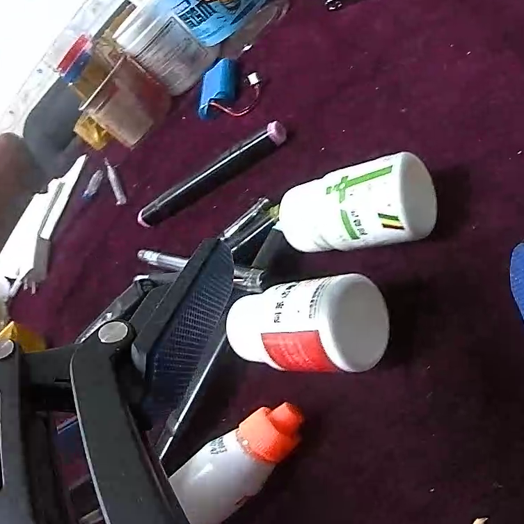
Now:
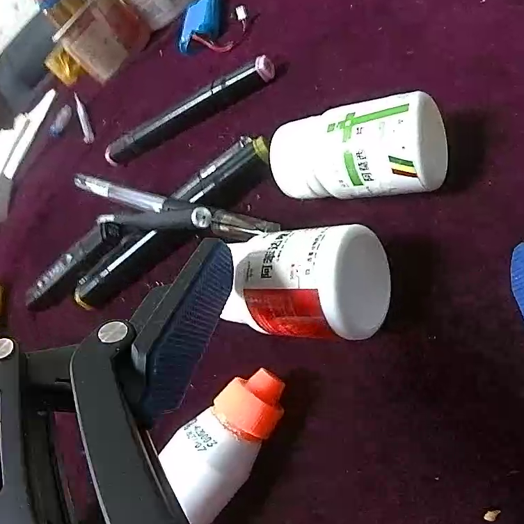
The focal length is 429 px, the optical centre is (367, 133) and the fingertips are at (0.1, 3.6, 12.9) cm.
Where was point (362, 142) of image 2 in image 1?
[355, 202]
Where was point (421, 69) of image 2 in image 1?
[413, 126]
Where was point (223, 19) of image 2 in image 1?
[237, 84]
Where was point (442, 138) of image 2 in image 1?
[430, 191]
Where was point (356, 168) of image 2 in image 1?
[352, 224]
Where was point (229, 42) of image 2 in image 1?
[244, 107]
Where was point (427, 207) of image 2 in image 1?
[417, 253]
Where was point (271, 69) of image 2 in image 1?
[282, 133]
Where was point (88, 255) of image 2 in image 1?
[125, 311]
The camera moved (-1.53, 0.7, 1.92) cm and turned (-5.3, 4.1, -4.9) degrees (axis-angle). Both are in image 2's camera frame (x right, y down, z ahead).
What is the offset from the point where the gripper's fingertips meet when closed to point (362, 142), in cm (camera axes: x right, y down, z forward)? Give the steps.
In image 1: (355, 202)
Lens distortion: small
Corrected for the turn = (355, 202) rotated by (5.3, -4.1, 4.9) degrees = (320, 159)
Disparity in x = 320 - 362 = -42 px
Pixels from centre = 320 - 367 = -47 px
Depth = (focal length · move right - pixels from centre · move ahead) / disparity = (429 · (-1.53) - (-47) · 1.92) / (-42) = (-656.37 - (-90.24)) / (-42) = -566.13 / (-42) = 13.5 cm
Right of the camera = (x - centre x) · depth / focal length = (362 - 367) · 13.5 / 429 = -0.2 cm
Down from the camera = (y - centre y) · depth / focal length = (142 - 133) · 13.5 / 429 = 0.3 cm
From the fingertips = (right, down, depth) - fingertips = (-0.2, 0.3, 13.5) - (0.1, 3.6, 12.9) = (-0.3, -3.3, 0.6) cm
Between the fingers? no
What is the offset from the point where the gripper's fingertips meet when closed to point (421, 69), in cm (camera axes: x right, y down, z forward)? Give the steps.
In image 1: (413, 126)
Lens distortion: small
Corrected for the turn = (413, 126) rotated by (5.3, -4.1, 4.9) degrees = (384, 89)
Disparity in x = 384 - 421 = -37 px
Pixels from centre = 384 - 367 = 17 px
Depth = (focal length · move right - pixels from centre · move ahead) / disparity = (429 · (-1.53) - 17 · 1.92) / (-37) = (-656.37 - 32.64) / (-37) = -689.01 / (-37) = 18.6 cm
Right of the camera = (x - centre x) · depth / focal length = (421 - 367) · 18.6 / 429 = 2.3 cm
Down from the camera = (y - centre y) · depth / focal length = (69 - 133) · 18.6 / 429 = -2.8 cm
From the fingertips = (right, down, depth) - fingertips = (2.3, -2.8, 18.6) - (0.1, 3.6, 12.9) = (2.2, -6.4, 5.7) cm
Between the fingers? no
